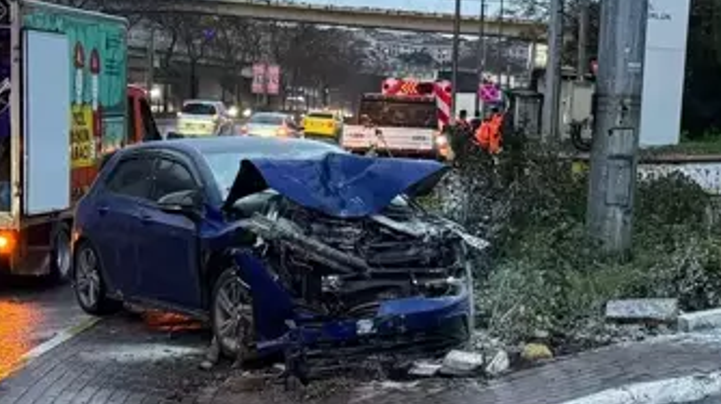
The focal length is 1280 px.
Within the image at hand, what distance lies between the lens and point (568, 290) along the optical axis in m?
10.1

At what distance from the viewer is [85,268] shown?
11.5 m

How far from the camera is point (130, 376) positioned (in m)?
8.77

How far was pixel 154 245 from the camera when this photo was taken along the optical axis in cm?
1015

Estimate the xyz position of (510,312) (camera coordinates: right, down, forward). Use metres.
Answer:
(1.12, 0.82, 9.59)

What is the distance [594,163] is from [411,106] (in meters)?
21.9

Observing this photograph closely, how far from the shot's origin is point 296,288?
27.8 feet

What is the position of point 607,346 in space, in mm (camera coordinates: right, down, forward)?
(1800, 1052, 9364)

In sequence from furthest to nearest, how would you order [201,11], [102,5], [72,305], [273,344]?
[201,11], [102,5], [72,305], [273,344]

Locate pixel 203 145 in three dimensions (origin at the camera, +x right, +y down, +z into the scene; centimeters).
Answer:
(-133, -48, 1082)

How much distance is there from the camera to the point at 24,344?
10.3 metres

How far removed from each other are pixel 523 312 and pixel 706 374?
1.67 meters

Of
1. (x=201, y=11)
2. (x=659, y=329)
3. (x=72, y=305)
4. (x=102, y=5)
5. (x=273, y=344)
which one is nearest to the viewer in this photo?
(x=273, y=344)

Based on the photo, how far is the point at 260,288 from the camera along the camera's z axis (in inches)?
331

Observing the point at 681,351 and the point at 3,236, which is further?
the point at 3,236

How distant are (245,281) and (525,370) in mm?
1996

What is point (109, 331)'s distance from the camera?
34.9 feet

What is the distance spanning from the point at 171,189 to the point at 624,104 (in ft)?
13.8

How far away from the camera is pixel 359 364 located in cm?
868

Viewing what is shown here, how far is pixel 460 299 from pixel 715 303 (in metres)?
2.92

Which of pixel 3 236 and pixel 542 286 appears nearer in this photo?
pixel 542 286

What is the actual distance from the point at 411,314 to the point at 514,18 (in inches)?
2247

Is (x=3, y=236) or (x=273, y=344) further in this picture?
(x=3, y=236)
